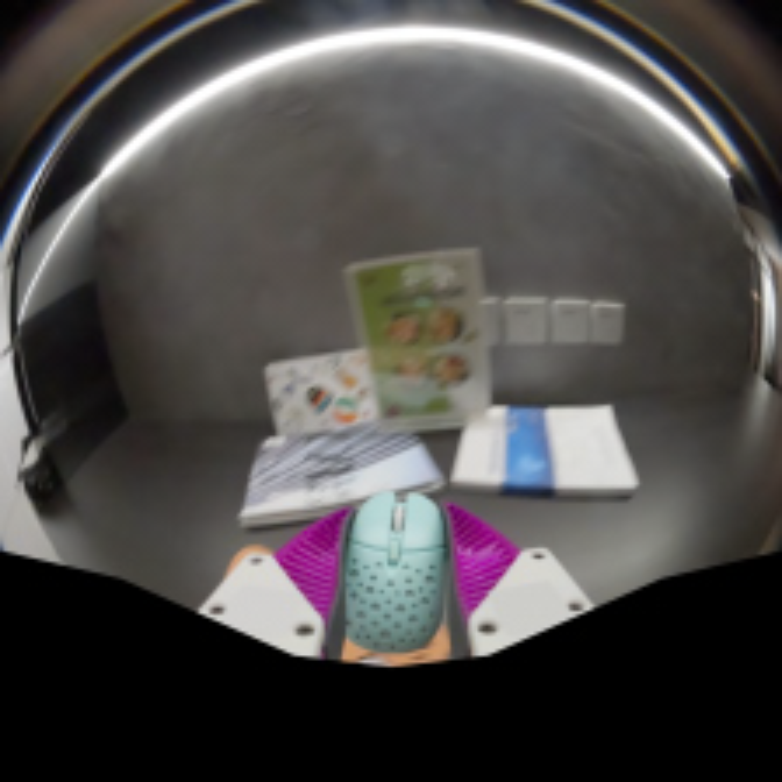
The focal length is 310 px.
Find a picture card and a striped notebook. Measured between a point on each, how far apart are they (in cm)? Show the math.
Picture card: at (420, 340), depth ≈ 50.8 cm
Striped notebook: at (340, 480), depth ≈ 45.7 cm
Difference across the image ≈ 25.7 cm
Depth difference = 50.8 − 45.7 = 5.1 cm
Straight-line distance = √(difference across the image² + depth difference²) = √(25.7² + 5.1²) = 26.2 cm
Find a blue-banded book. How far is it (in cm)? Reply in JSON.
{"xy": [542, 448], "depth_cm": 45.0}
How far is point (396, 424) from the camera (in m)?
0.576
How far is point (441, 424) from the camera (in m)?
0.560
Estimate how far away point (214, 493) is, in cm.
45.1
